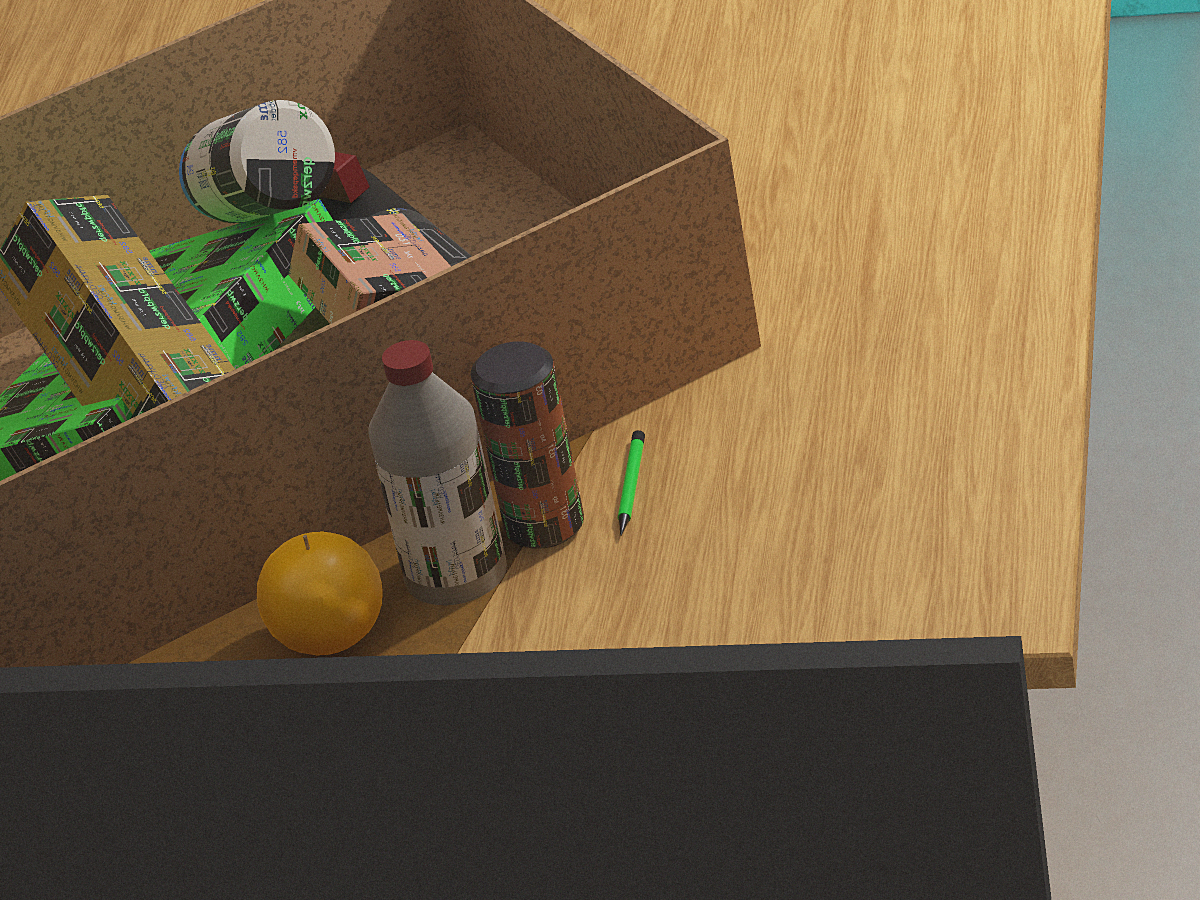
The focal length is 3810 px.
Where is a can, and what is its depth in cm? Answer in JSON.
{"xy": [527, 444], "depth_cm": 241.5}
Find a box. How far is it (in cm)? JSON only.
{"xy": [104, 306], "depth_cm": 245.5}
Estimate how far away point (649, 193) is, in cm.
249.5
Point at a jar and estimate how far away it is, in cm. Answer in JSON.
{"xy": [257, 162], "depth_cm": 252.6}
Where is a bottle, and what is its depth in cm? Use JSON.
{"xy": [435, 482], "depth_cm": 238.0}
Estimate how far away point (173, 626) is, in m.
2.449
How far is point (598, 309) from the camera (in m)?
2.518
